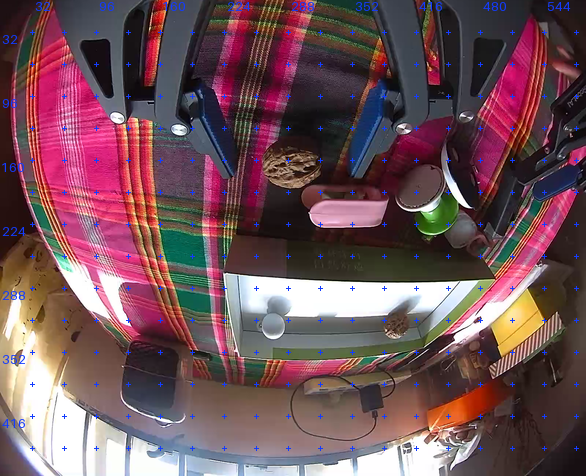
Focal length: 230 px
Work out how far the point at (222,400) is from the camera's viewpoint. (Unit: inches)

15.9 inches

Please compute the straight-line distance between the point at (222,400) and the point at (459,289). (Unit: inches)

21.1 inches

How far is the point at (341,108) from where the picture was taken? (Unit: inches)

4.1 inches

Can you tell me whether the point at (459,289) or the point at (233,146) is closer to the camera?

The point at (233,146)

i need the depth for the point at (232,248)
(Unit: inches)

5.7 inches

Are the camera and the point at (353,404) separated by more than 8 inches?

Yes

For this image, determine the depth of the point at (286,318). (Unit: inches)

8.8 inches

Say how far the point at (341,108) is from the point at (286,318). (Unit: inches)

7.8 inches

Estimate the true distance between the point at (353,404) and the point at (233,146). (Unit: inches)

24.9 inches

